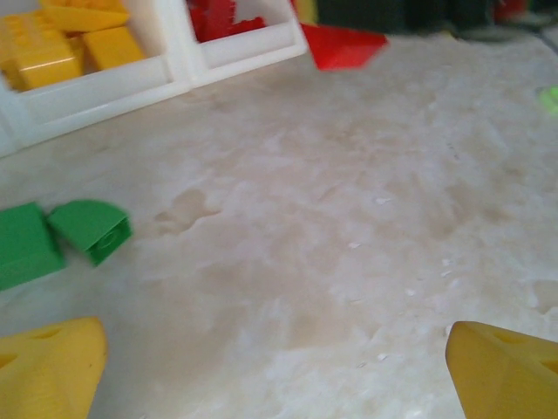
> In the wrist camera image, does the loose green bricks @ (89, 223) need to be moved right or left to be at the red brick @ (344, 45)?
right
> Judging by the photo, are the gripper fingertips left of the tray @ (105, 92) or right of it?
right
> If the gripper moves 18 centimetres straight forward, do its fingertips undershoot the position level with the loose green bricks @ (89, 223)? Write 1 for yes and 0 for no.
0
> As seen in this image, should the gripper go up or down to move toward the red brick @ (344, 45)?
up
> Would a robot that picked up the red brick @ (344, 45) and carried it to the tray @ (105, 92) need to move it farther from the camera or closer to the camera?
farther
> With respect to the image's vertical axis, is the loose green bricks @ (89, 223) displaced down or up from the tray @ (105, 92)?
down
